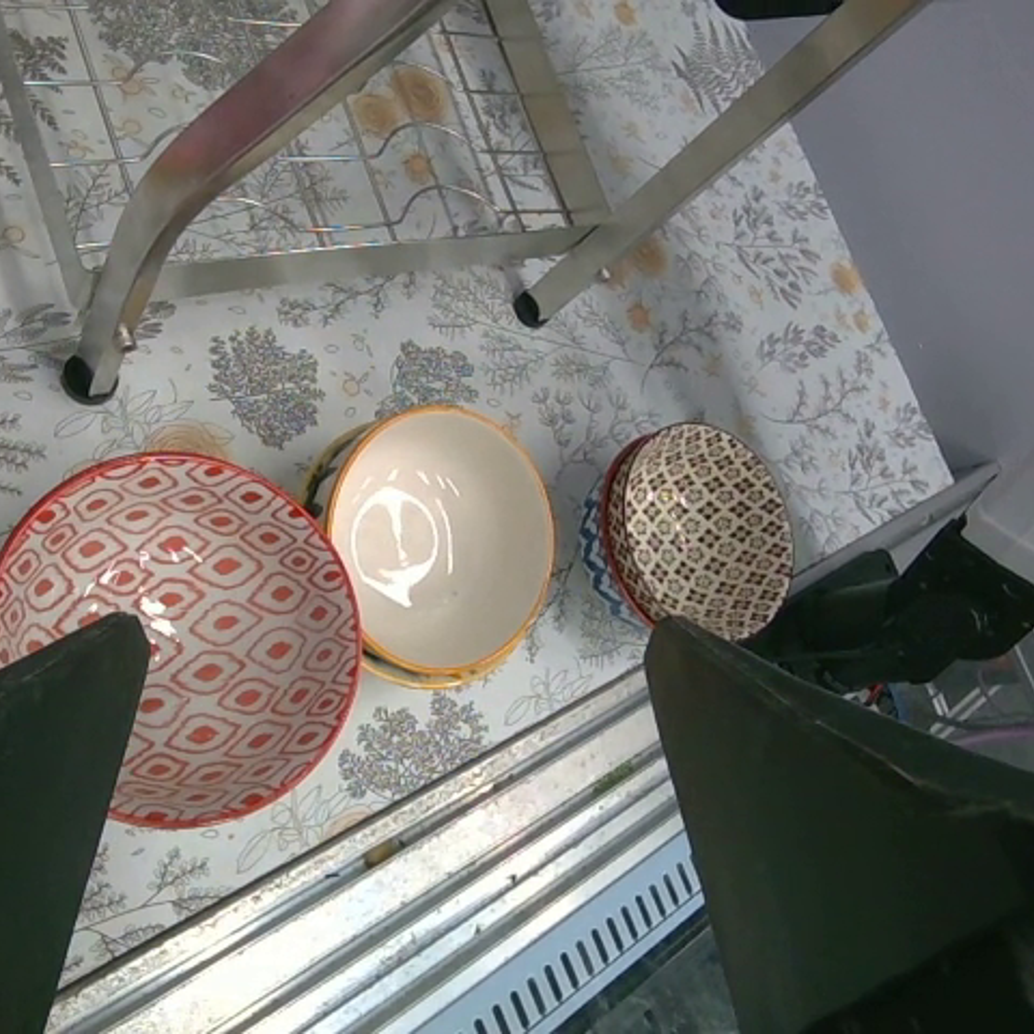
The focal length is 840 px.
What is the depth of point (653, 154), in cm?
60.6
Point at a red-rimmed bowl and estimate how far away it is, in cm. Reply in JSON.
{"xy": [177, 539], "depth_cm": 30.5}
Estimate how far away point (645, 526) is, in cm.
41.1
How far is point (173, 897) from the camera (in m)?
0.337
